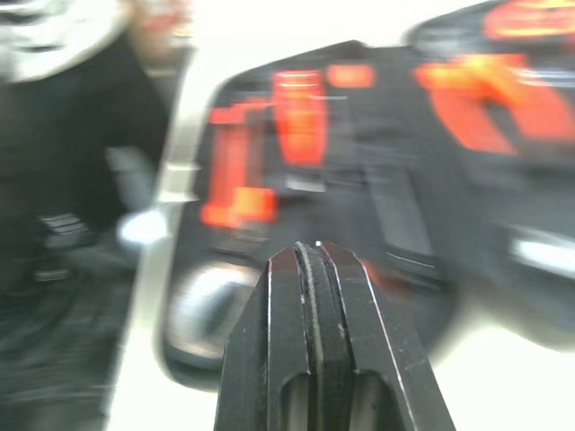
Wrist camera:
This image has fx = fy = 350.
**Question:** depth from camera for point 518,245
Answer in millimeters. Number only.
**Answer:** 139

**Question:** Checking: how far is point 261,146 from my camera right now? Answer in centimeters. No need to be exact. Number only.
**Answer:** 22

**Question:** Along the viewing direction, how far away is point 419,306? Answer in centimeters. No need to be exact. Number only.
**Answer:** 14

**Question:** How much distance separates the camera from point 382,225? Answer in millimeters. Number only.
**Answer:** 164

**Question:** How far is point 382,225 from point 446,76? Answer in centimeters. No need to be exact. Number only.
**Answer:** 11

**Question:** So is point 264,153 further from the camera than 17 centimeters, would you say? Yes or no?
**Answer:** yes

